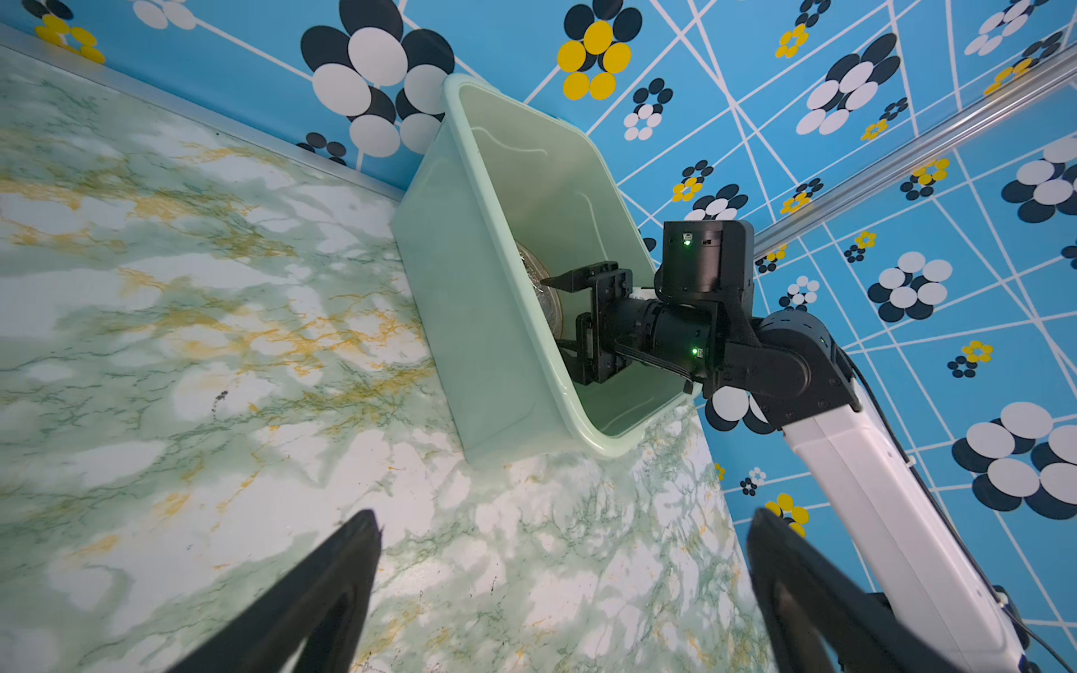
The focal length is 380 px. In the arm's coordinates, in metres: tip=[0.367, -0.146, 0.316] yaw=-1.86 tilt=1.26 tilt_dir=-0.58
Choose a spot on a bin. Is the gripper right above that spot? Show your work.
Bin: at (466, 303)
Spot straight below the gripper: (270, 603)
Offset right in the picture ≈ 0.047 m
Offset up in the picture ≈ 0.208 m
Picture right, in the arm's axes = (cos(yaw), sin(yaw)) = (cos(-1.86), sin(-1.86)) = (-0.285, -0.958)
Picture up, in the arm's axes = (-sin(yaw), cos(yaw)) = (0.958, -0.285)
Move = offset right * picture right + offset up * picture up = 0.047 * (-0.285, -0.958) + 0.208 * (0.958, -0.285) = (0.186, -0.104) m
Goal = tip + move = (0.367, -0.146) + (0.186, -0.104) = (0.553, -0.250) m
Distance to move = sqrt(0.186^2 + (-0.104)^2) = 0.213 m
Lined up (within 0.02 m)? 0.213 >= 0.02, so no
